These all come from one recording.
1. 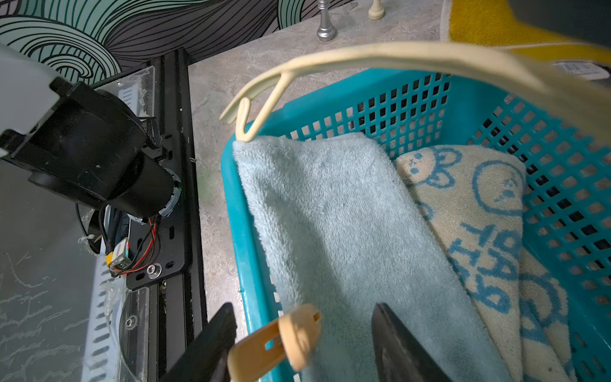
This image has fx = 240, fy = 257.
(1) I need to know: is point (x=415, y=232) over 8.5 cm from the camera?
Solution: Yes
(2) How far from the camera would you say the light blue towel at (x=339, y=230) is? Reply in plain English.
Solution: Looks like 17.3 cm.
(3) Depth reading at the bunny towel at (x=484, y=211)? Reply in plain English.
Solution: Looks like 18.7 cm.
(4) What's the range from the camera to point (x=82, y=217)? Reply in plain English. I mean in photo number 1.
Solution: It's about 31.5 cm away.
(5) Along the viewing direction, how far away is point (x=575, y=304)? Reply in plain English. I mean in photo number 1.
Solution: Roughly 19.5 cm.
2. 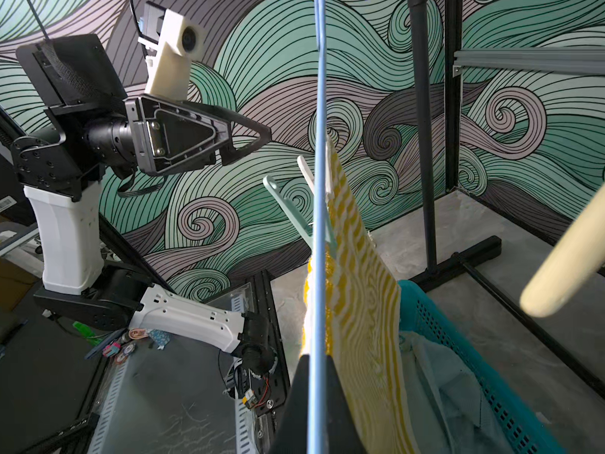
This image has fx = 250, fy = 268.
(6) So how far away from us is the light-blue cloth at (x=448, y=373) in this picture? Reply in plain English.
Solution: The camera is 40.6 cm from the light-blue cloth at (x=448, y=373).
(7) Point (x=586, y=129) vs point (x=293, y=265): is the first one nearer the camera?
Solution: Yes
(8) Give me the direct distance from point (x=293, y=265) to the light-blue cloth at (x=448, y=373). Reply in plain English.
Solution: Estimated: 57.8 cm.
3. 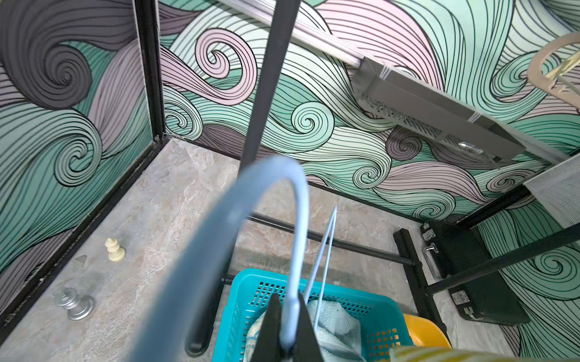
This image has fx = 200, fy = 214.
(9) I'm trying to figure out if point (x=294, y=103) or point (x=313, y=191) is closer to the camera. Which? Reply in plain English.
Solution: point (x=294, y=103)
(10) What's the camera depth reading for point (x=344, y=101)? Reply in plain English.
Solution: I'd say 57.5 cm.
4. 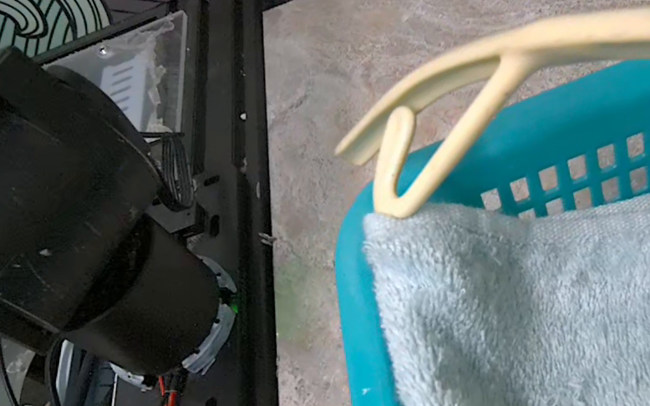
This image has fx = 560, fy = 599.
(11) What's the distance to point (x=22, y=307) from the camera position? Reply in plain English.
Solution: The depth is 22.0 cm.
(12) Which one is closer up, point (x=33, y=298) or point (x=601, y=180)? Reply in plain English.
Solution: Point (x=601, y=180) is nearer the lens.
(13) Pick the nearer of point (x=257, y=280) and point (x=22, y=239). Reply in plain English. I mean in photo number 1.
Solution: Point (x=257, y=280) sits closer.
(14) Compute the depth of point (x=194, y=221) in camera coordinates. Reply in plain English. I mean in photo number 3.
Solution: About 49.6 cm from the camera.
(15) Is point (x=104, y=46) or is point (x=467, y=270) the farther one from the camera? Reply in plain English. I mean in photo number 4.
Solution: Point (x=104, y=46) is deeper.
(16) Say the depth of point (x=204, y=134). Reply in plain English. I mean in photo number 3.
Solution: 68.1 cm from the camera.
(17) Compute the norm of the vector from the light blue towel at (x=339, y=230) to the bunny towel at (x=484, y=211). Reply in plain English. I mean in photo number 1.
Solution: Around 11.5 cm.
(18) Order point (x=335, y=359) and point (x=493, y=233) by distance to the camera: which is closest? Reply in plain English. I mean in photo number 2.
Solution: Point (x=335, y=359) is closer.
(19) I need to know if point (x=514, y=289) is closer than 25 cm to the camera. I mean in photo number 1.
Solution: Yes
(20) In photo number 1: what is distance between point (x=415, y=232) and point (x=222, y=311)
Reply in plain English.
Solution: Best guess: 15.0 cm.
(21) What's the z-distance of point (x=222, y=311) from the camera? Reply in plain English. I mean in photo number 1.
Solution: Maybe 7.9 cm.
